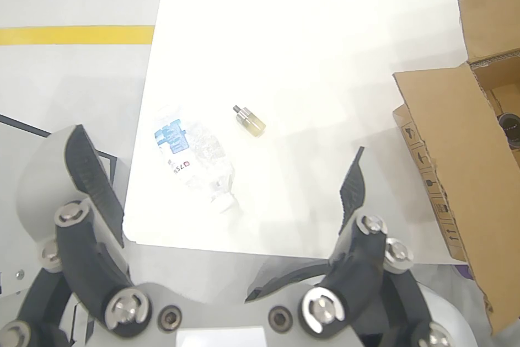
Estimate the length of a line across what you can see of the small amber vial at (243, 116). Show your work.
Physical span ≈ 6.4 cm
Edges: (233, 107), (262, 133)
Span in the image = √((262 − 233)² + (133 − 107)²) = 39 px
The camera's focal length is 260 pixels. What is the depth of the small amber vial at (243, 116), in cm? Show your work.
Distance = focal length × physical span ÷ span in the image = 260 × 6.4 ÷ 39 = 42.7 cm
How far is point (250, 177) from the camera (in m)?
0.418
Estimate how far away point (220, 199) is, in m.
0.368
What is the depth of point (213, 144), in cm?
40.7
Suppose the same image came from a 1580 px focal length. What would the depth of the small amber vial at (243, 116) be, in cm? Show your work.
Distance = focal length × physical span ÷ span in the image = 1580 × 6.4 ÷ 39 = 259.3 cm
